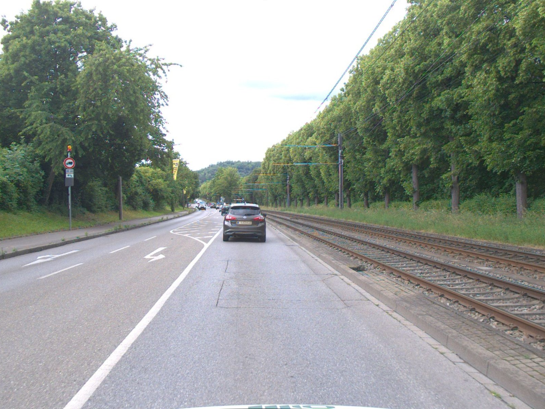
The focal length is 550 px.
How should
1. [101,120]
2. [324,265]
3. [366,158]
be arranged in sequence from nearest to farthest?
[324,265]
[101,120]
[366,158]

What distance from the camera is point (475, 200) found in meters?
31.9

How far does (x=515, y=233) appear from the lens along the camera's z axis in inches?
802

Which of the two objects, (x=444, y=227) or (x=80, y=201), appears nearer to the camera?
(x=444, y=227)

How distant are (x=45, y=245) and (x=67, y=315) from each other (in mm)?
14450

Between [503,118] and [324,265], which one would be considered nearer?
[324,265]

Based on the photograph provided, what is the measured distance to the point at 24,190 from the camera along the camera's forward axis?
1257 inches

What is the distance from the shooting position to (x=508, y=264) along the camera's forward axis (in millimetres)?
14633

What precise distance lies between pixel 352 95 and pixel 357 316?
4616 cm

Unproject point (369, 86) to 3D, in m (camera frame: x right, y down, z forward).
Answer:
(7.49, -8.70, 42.71)

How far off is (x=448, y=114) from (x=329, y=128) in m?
33.7

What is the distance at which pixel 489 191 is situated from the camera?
3362cm

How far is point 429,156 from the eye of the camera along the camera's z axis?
43342 millimetres

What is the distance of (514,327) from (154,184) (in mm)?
67634

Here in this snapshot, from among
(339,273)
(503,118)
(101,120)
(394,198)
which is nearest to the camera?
(339,273)

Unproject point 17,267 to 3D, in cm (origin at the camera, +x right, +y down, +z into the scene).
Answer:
(-665, 157, 1426)

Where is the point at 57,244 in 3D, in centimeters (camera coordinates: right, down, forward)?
(-839, 151, 2137)

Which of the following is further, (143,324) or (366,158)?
(366,158)

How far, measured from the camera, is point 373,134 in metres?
50.6

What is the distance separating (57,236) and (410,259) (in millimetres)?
17590

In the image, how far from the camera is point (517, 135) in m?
24.9

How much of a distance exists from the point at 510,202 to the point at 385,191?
22.8 metres

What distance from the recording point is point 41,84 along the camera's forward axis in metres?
38.5
